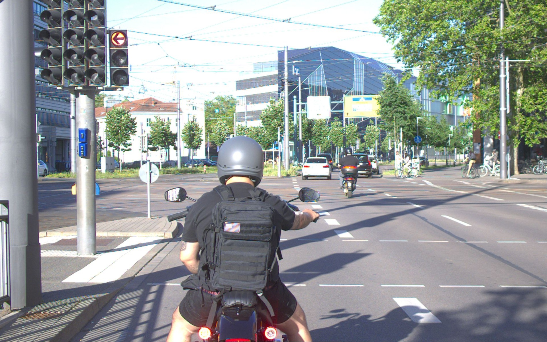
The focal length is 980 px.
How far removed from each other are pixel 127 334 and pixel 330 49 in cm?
2896

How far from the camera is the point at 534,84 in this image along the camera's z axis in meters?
65.8

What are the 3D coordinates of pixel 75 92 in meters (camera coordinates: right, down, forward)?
(-2.81, -1.07, 13.97)

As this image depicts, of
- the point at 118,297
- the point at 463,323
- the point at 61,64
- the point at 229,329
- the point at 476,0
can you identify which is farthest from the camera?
the point at 476,0

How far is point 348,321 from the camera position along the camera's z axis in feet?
29.5

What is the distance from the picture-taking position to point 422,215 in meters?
23.6

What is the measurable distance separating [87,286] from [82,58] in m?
3.96

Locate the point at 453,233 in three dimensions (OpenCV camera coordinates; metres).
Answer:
(3.51, 1.27, 18.87)

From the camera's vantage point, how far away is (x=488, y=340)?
8.09m

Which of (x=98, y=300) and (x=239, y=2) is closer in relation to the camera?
(x=98, y=300)

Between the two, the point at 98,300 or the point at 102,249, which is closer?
the point at 98,300

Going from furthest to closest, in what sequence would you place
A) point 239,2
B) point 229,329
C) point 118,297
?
point 239,2
point 118,297
point 229,329

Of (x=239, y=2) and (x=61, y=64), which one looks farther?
(x=239, y=2)

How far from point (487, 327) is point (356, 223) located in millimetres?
12347

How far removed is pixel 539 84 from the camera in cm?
6584

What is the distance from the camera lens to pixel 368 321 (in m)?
8.97

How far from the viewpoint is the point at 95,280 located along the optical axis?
11.5 metres

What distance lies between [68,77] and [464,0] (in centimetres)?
5071

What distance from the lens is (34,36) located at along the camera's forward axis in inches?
345

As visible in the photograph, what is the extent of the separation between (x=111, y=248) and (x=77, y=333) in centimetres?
742

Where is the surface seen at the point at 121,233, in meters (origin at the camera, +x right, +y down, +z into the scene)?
(-2.63, 1.14, 17.10)

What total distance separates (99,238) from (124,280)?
267 centimetres

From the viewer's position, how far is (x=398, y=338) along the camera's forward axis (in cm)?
822
